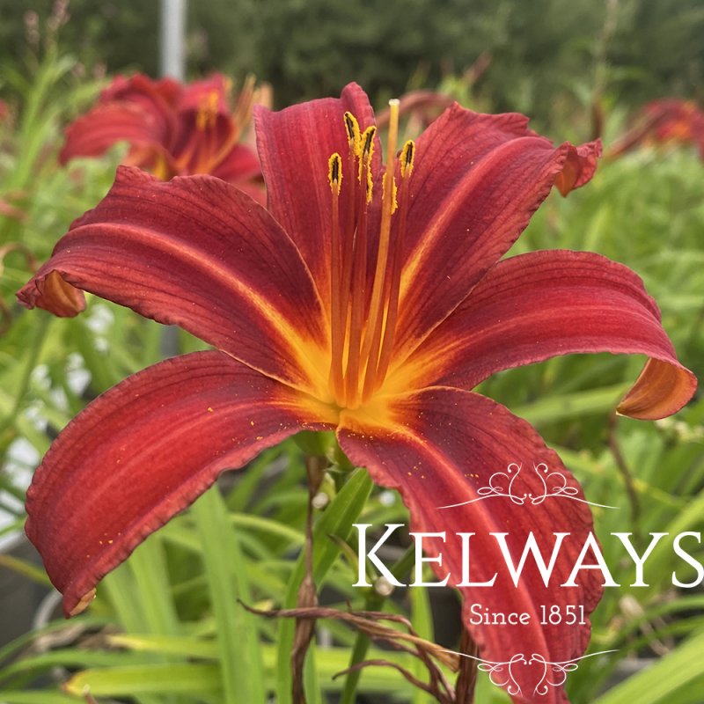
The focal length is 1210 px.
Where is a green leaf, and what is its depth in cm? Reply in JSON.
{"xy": [146, 680], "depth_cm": 32.8}
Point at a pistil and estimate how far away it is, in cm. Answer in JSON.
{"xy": [349, 264], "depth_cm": 25.0}
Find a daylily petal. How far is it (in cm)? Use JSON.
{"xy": [197, 270], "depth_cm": 24.4}
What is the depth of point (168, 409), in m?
0.226
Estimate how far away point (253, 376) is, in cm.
24.2
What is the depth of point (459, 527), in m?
0.211
